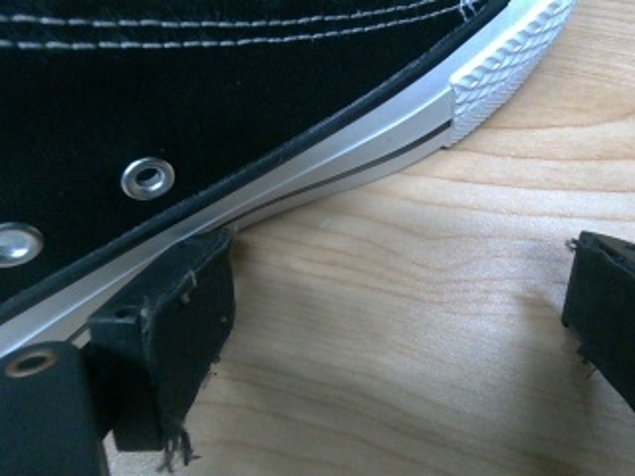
### Need depth of the white sole near (334, 149) from the camera.
approx. 0.096 m

### please estimate depth for point (260, 68)
approx. 0.077 m

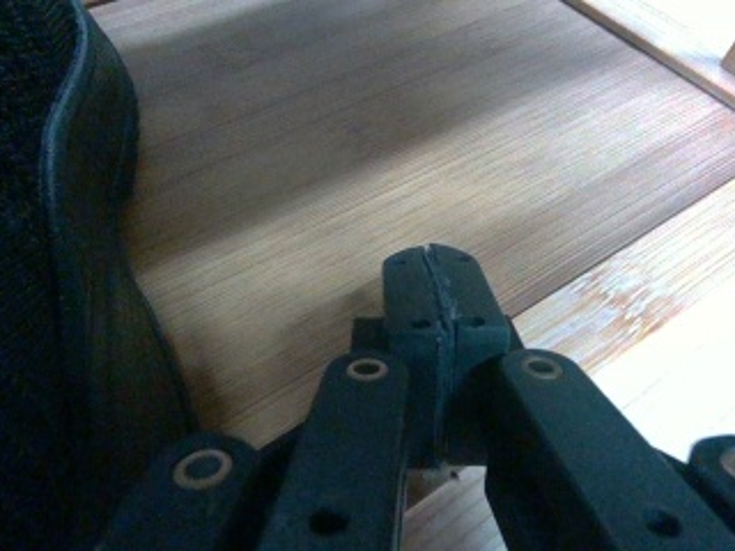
### Need depth of point (607, 122) from the camera.
approx. 0.154 m

### please estimate depth for the bare shelf board near (375, 127)
approx. 0.154 m

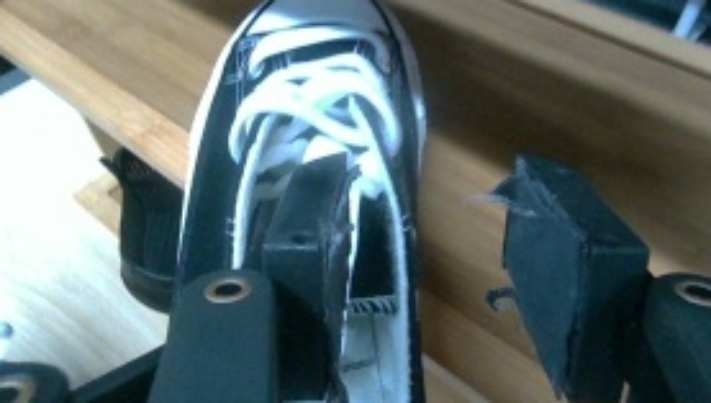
### Need depth of point (553, 78) from the camera.
approx. 0.275 m

### please estimate depth for point (630, 263)
approx. 0.073 m

